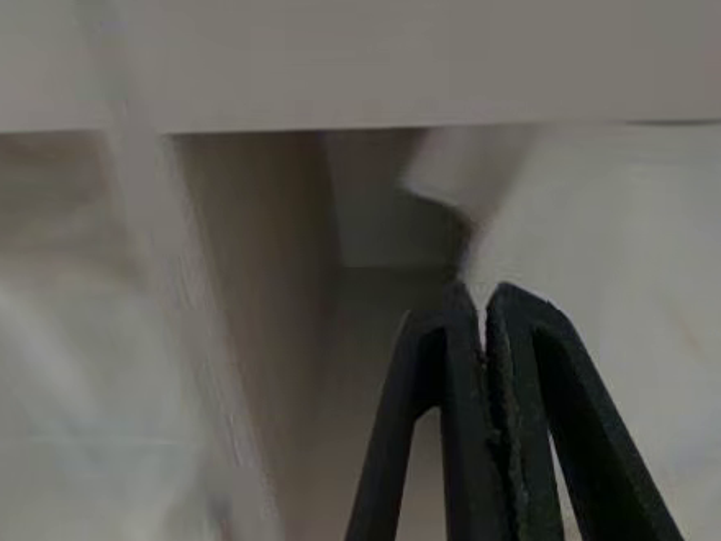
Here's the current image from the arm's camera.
pixel (261,36) distance from lens (mm) = 485
pixel (69,92) distance from lens (mm) = 523
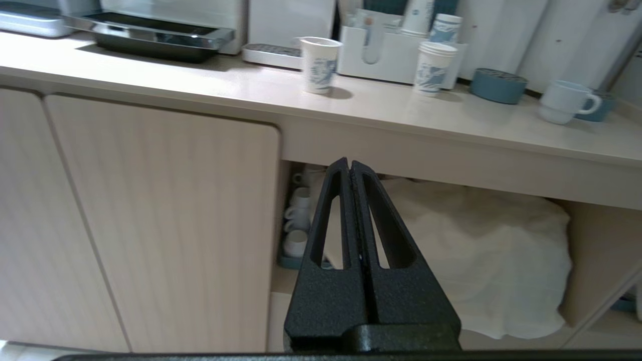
pixel (584,131) distance from lens (mm) = 674
pixel (535,62) distance from lens (mm) = 836
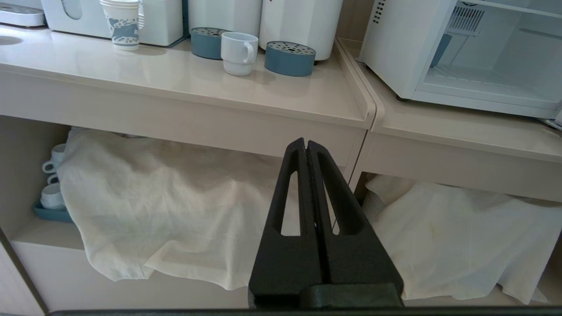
pixel (84,74) distance from lens (mm) = 496
pixel (517,181) distance from lens (mm) = 563
